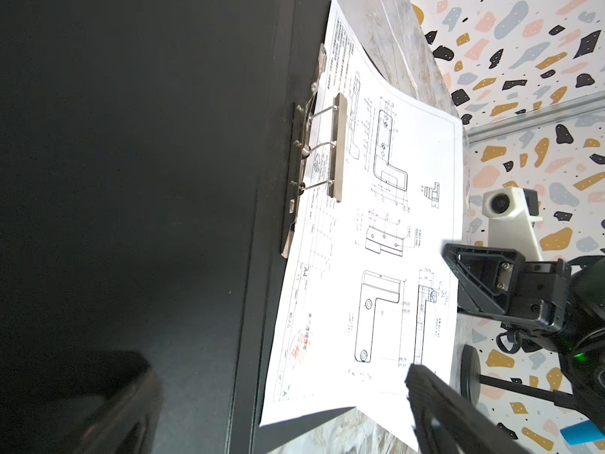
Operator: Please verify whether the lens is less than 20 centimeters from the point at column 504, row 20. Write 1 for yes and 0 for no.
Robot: 0
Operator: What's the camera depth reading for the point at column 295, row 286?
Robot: I'd say 16.0 centimeters.
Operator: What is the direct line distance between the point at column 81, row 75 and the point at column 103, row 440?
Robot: It comes to 10.3 centimeters.
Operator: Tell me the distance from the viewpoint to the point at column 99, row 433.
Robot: 5.7 centimeters or so.
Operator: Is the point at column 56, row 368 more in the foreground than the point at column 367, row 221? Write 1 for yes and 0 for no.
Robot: 1
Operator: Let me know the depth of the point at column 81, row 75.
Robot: Depth: 8.1 centimeters.
